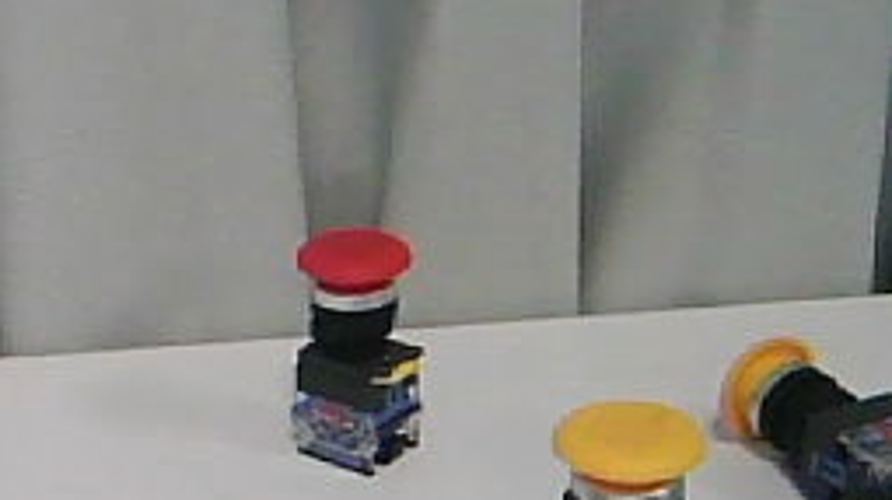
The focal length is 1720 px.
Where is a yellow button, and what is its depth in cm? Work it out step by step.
Pixel: (631, 442)
Endpoints: (554, 445), (704, 445)
Size in pixels = 704 - 554 = 150 px
Actual size ≈ 3.8 cm
Distance = focal length * actual size / size in pixels = 1720 * 3.8 / 150 = 43.6 cm
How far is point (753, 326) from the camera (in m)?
0.675
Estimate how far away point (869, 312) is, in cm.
68.1
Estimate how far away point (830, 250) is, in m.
0.692
